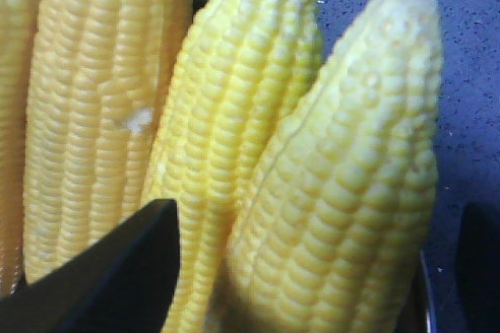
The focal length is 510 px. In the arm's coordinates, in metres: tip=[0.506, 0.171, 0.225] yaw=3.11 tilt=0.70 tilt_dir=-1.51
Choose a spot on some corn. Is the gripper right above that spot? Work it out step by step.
Corn: at (116, 0)
Where the gripper would land: (323, 238)
Offset right in the image ≈ -0.056 m
Offset up in the image ≈ 0.060 m
Image right, in the arm's axes = (cos(yaw), sin(yaw)) = (cos(3.11), sin(3.11)) = (-1.000, 0.032)
Image up, in the arm's axes = (-sin(yaw), cos(yaw)) = (-0.032, -1.000)
Move = offset right × image right + offset up × image up = -0.056 × (-1.000, 0.032) + 0.060 × (-0.032, -1.000) = (0.054, -0.062) m
New position = tip + move = (0.506, 0.171) + (0.054, -0.062) = (0.560, 0.109) m
Distance to move = √(0.054² + (-0.062)²) = 0.082 m
Lined up (within 0.02 m)? 0.082 ≥ 0.02, so no
